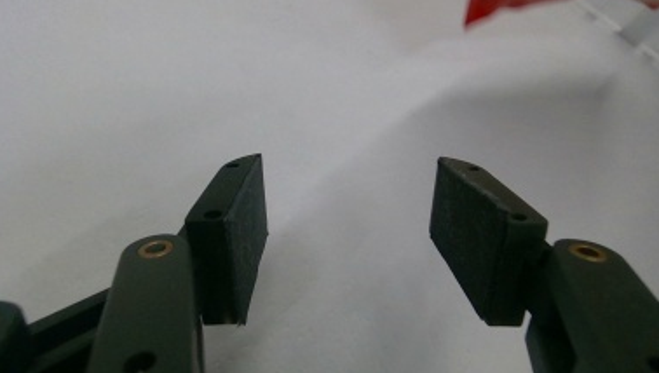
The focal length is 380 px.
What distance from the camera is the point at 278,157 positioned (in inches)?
5.85

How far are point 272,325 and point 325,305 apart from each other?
0.018m

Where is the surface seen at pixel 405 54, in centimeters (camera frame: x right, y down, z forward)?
(4.1, -7.2, 20.8)

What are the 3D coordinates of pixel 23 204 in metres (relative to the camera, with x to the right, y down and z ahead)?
(-0.094, 0.006, 0.114)

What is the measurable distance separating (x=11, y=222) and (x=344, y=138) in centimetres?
11.8

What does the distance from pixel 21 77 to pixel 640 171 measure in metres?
0.293

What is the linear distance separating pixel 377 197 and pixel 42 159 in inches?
4.65

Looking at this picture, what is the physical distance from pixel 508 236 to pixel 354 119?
0.106 meters

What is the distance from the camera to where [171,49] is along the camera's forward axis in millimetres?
166

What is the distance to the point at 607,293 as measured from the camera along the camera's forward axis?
61 mm

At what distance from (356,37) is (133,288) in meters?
0.180

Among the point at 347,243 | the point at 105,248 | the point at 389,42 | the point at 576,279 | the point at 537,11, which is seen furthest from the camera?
the point at 537,11

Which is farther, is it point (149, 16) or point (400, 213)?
point (149, 16)

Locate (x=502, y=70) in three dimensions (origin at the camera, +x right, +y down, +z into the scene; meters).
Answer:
(0.102, -0.068, 0.225)

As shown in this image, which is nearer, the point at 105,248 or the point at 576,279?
the point at 576,279

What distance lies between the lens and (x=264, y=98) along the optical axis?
16.4cm

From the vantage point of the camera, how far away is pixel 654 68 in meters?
0.280

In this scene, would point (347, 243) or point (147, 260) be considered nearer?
point (147, 260)

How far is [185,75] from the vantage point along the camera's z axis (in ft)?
0.523

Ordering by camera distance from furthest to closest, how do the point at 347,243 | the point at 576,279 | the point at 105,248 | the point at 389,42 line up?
the point at 389,42
the point at 347,243
the point at 105,248
the point at 576,279

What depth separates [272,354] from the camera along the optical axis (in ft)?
0.359

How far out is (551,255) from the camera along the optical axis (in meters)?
0.072

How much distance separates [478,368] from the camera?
12.3 centimetres
